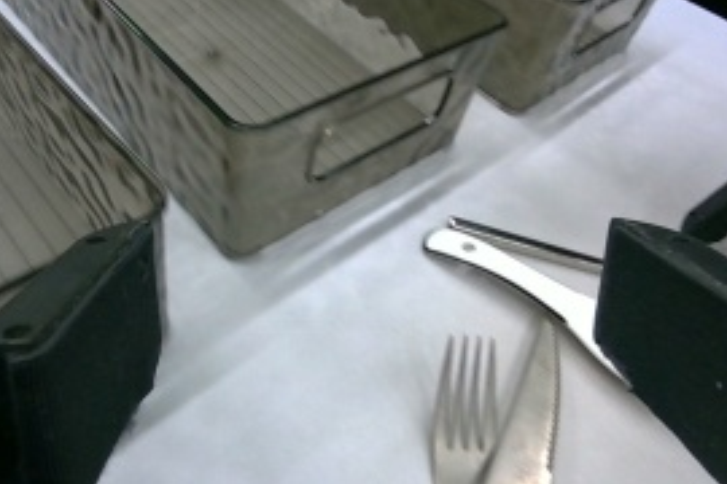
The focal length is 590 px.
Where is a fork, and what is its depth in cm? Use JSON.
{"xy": [467, 391], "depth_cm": 22.7}
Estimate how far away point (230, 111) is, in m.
0.31
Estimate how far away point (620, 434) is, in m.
0.23
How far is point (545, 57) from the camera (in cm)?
32.1
